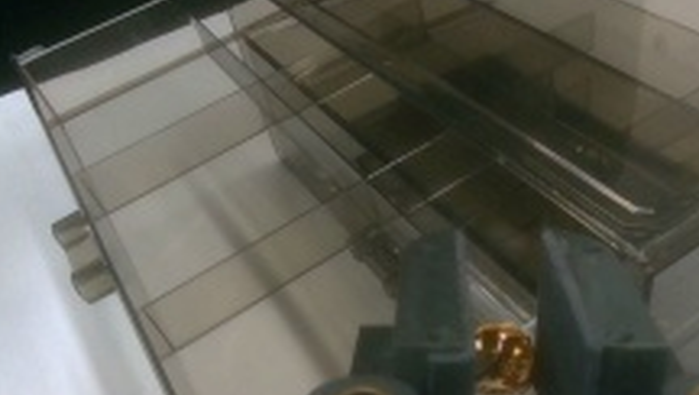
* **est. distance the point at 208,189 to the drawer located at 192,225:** 2.4 centimetres
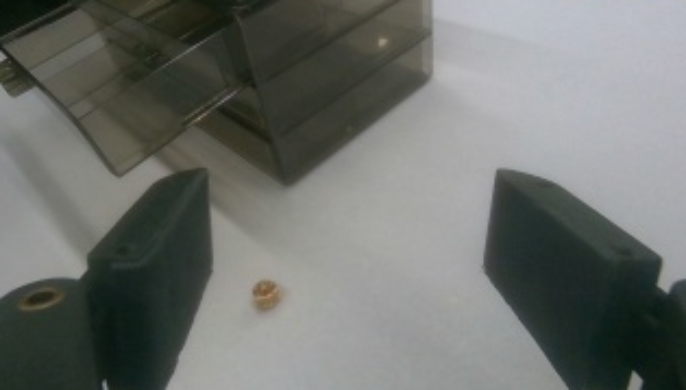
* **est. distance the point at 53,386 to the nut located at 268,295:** 16.8 centimetres
